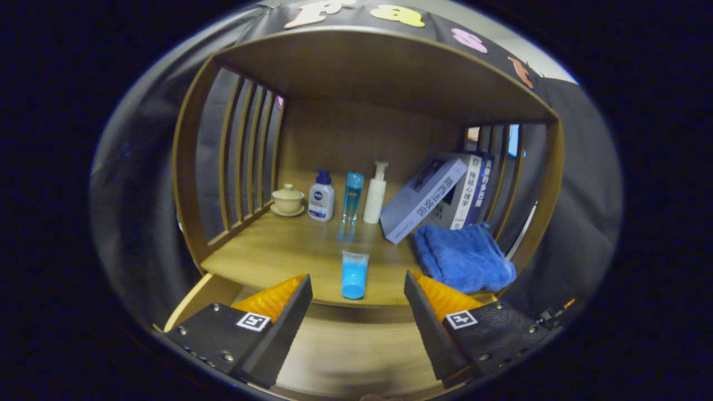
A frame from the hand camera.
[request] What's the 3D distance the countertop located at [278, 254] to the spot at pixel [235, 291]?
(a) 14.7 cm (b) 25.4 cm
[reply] a
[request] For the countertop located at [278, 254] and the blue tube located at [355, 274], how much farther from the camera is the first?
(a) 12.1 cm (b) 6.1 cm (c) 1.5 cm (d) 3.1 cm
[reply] b
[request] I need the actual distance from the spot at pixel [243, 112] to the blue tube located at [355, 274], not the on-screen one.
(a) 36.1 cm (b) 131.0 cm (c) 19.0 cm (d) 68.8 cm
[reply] a
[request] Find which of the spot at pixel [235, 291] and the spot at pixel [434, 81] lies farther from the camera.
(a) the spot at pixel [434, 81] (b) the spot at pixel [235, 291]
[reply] b
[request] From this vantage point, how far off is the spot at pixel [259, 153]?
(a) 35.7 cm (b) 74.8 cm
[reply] a
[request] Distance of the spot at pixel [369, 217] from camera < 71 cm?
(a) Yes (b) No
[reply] a
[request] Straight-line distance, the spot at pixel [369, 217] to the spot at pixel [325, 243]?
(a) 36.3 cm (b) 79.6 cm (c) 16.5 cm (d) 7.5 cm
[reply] c
